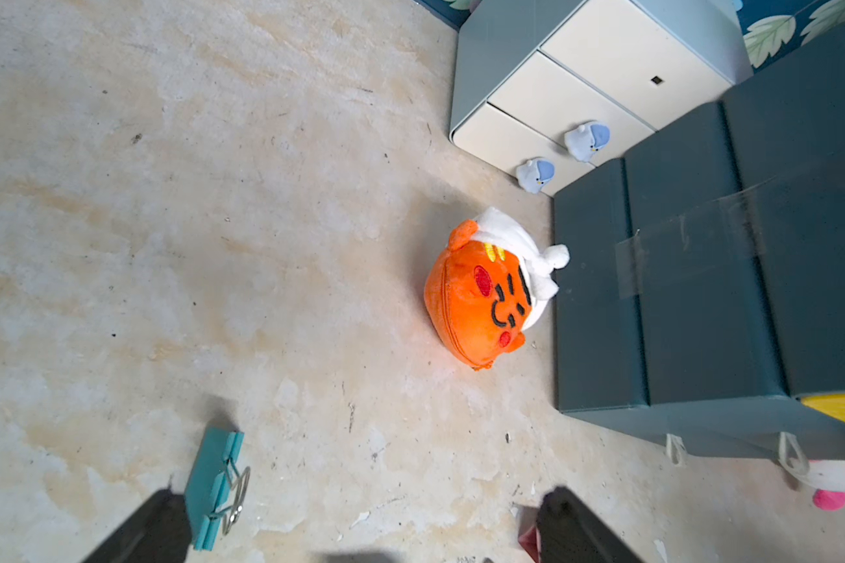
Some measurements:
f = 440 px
If the gripper swept sideways toward the blue binder clip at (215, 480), which of its sides, right or left, would the gripper reach last, as seen from the camera?
Left.
If the gripper pushed the blue binder clip sideways away from itself, which way would the blue binder clip slide, right or left, from the camera's view?
Left.
